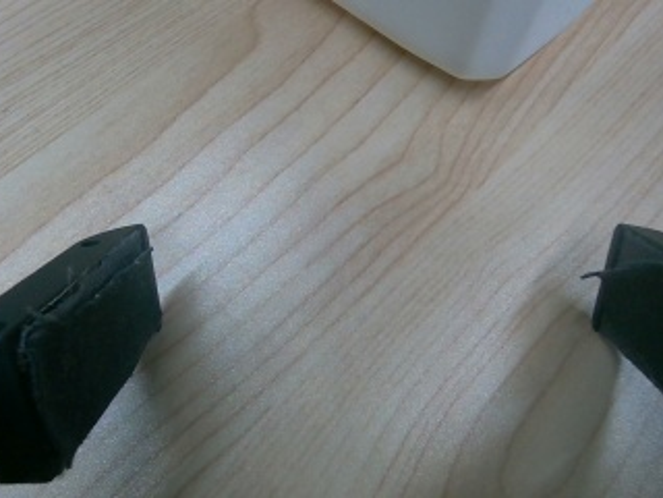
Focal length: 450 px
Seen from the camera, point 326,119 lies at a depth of 120 mm.
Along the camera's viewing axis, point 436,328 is 99 mm out.
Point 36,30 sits 134 mm from the camera.
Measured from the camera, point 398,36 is 120 mm away.
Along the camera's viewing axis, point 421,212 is 109 mm out.
